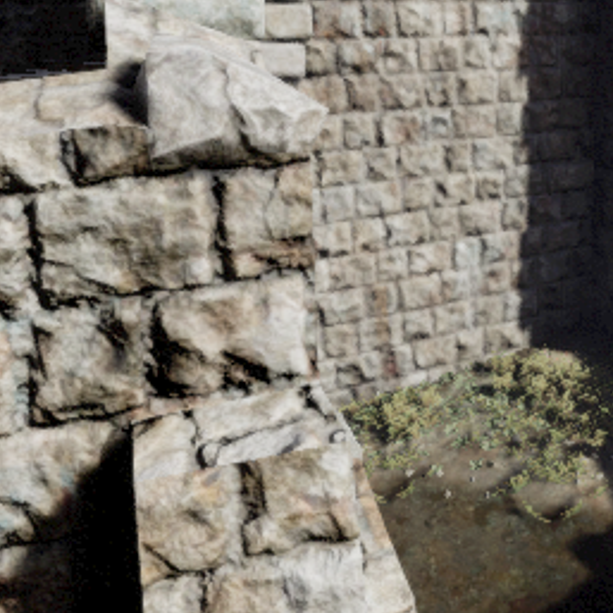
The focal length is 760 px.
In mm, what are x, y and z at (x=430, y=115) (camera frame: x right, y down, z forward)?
(1456, -2247, 8759)

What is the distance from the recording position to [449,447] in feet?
29.0

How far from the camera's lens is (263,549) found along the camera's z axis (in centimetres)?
310

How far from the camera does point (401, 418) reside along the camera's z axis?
30.0ft

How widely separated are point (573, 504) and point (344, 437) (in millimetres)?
5490

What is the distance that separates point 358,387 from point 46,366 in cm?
658

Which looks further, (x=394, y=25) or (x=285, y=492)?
(x=394, y=25)

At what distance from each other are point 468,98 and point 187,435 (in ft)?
22.0

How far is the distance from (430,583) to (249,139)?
5491 millimetres

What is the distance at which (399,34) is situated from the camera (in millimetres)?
8339

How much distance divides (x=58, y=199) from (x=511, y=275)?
7.60 m

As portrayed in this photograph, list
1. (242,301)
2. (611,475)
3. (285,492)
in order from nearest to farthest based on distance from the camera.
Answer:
1. (285,492)
2. (242,301)
3. (611,475)

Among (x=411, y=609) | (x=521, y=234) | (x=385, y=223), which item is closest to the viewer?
(x=411, y=609)

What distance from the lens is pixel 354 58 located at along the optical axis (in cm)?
829

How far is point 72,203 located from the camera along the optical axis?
3107 millimetres

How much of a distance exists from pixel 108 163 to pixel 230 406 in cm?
112

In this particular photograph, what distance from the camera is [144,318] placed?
10.9 feet

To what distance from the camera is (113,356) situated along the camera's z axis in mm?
3346

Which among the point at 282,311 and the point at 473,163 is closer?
the point at 282,311

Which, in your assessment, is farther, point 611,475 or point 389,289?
point 389,289

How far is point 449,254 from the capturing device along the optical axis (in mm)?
9419

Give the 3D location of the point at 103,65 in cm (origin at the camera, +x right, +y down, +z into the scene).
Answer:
(-255, -312, 1008)

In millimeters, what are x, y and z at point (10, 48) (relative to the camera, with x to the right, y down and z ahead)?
(-4138, -3723, 11423)
